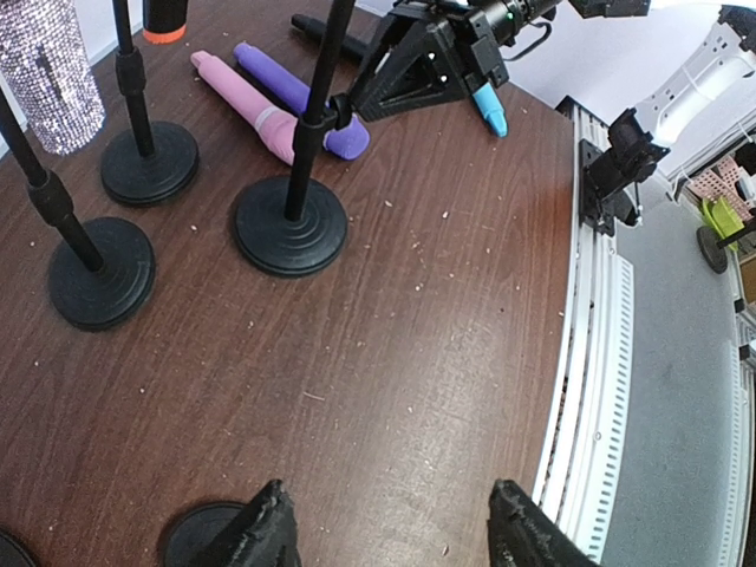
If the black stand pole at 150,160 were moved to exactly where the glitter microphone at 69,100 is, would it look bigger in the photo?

yes

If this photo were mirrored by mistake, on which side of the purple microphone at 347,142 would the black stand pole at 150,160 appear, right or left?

right

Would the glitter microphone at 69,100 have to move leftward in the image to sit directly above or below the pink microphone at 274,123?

no

